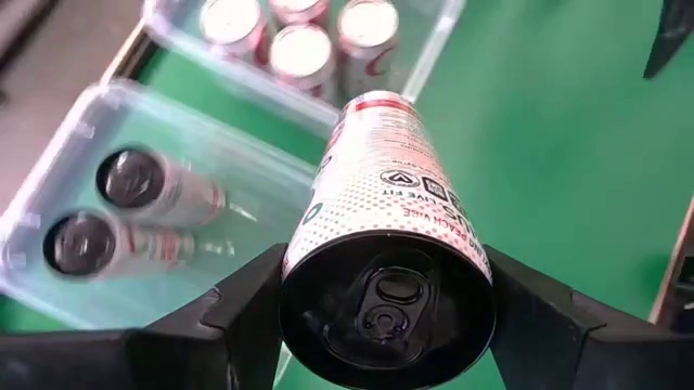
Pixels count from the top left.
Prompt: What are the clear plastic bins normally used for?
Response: Holding or sorting items

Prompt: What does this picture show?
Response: A black gripper holds a drink can with a black top above a green surface, with more cans in two clear plastic bins behind it.

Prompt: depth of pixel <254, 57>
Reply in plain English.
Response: I'd say 0.350 m.

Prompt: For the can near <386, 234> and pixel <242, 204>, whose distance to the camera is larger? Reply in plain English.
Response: Pixel <242, 204>, by depth.

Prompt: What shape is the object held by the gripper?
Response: A cylinder

